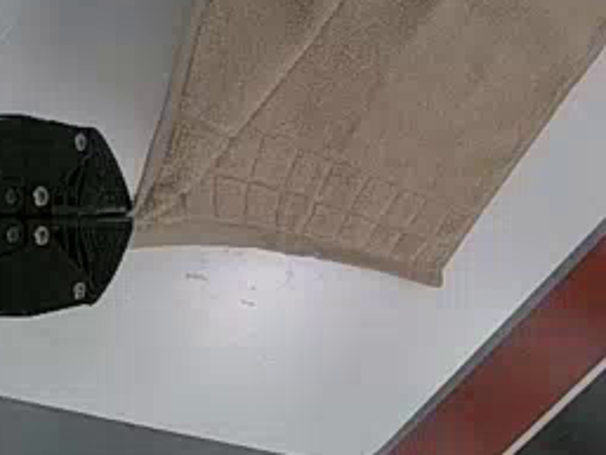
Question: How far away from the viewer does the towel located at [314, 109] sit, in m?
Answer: Looks like 0.315 meters.

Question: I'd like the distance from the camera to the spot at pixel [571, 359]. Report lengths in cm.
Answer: Maybe 245.9 centimeters.

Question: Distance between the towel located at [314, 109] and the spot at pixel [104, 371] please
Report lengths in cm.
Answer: About 23.4 centimeters.

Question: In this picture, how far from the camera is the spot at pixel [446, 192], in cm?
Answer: I'd say 39.4 centimeters.

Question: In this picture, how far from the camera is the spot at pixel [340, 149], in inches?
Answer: 13.3 inches.

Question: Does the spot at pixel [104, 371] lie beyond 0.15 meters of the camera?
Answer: yes

